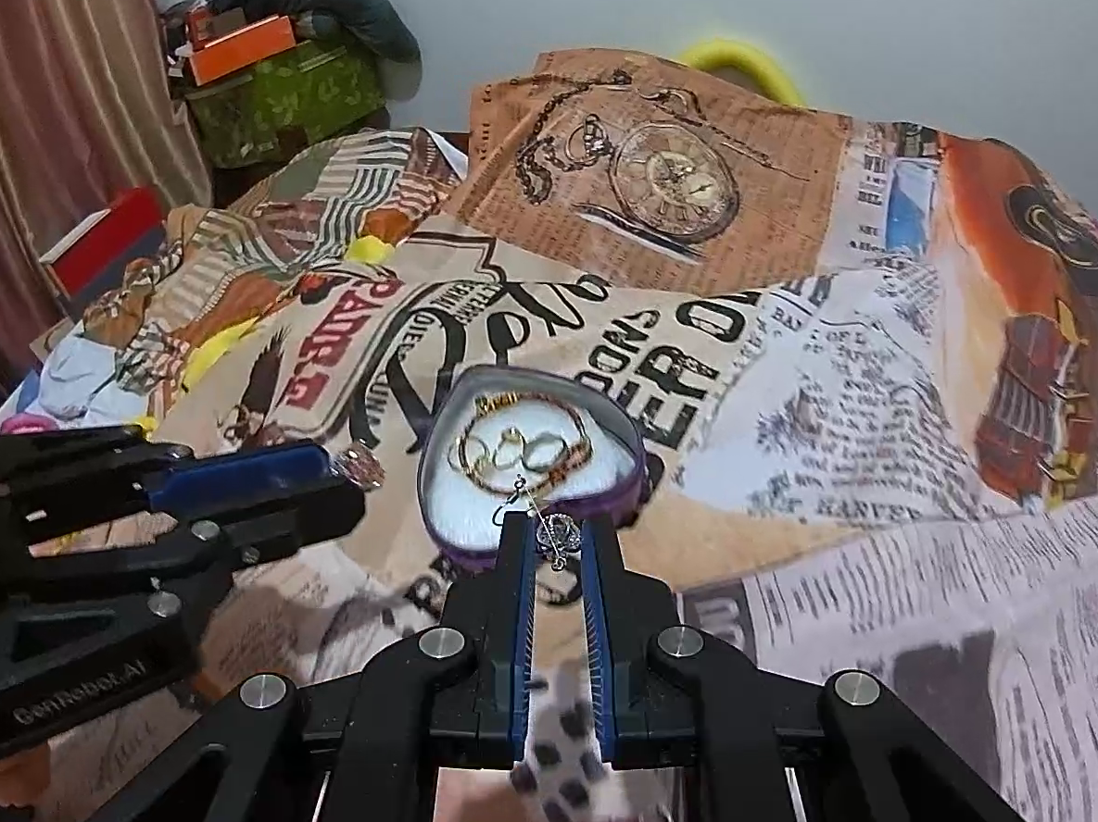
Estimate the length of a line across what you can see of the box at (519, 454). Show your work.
True span ≈ 10.1 cm
Opposite edges: (416, 487), (632, 420)
Span in the image = √((632 - 416)² + (487 - 420)²) = 226 px
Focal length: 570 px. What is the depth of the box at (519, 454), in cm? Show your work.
Distance from the camera = focal length × true span / span in the image = 570 × 10.1 / 226 = 25.5 cm
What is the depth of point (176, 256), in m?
0.80
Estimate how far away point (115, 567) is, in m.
0.10
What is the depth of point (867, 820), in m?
0.04
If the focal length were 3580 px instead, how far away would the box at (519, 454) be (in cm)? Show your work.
Distance from the camera = focal length × true span / span in the image = 3580 × 10.1 / 226 = 160.0 cm
